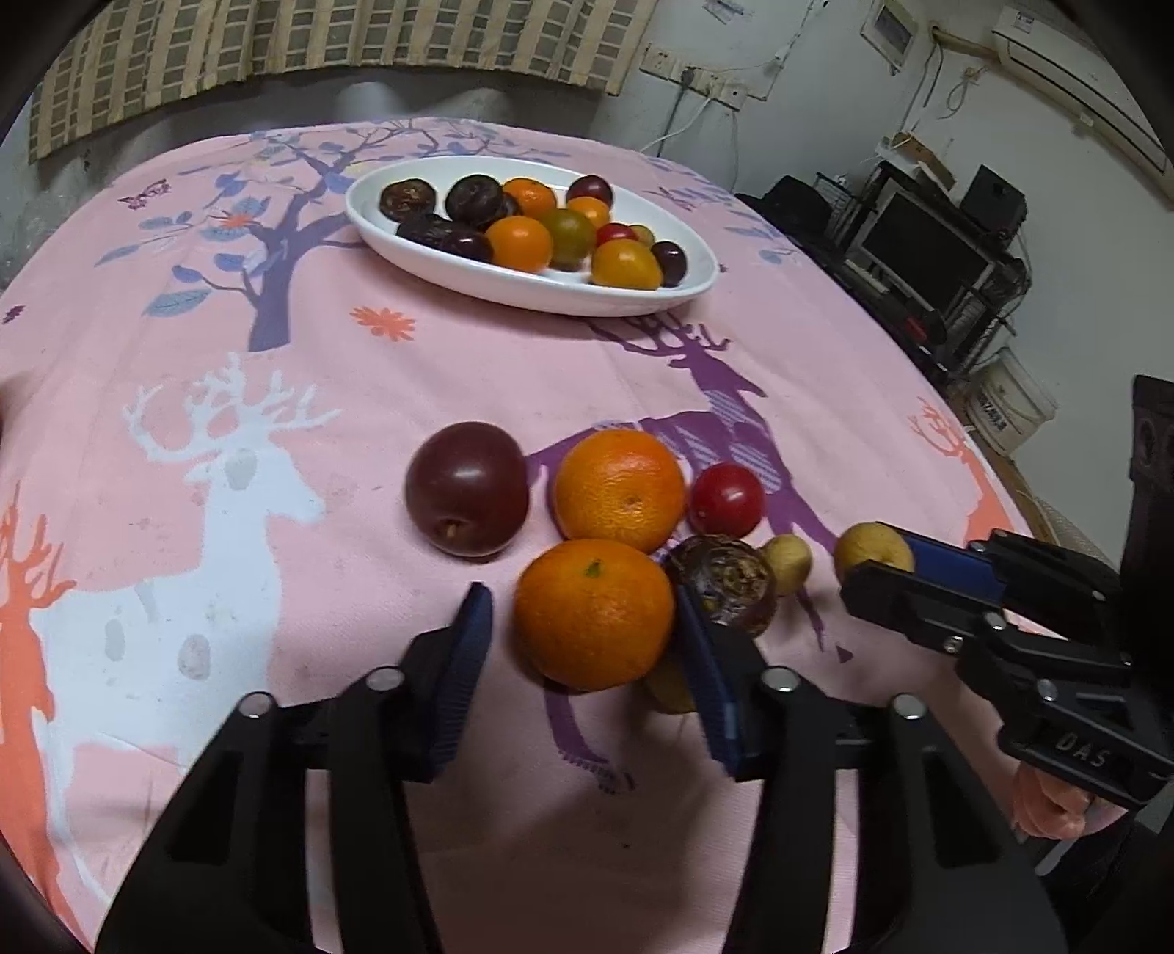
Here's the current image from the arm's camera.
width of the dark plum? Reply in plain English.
My estimate is 36 mm.
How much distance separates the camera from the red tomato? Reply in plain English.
It's 157 mm away.
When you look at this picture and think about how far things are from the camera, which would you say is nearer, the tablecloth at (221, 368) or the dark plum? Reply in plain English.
The dark plum sits closer.
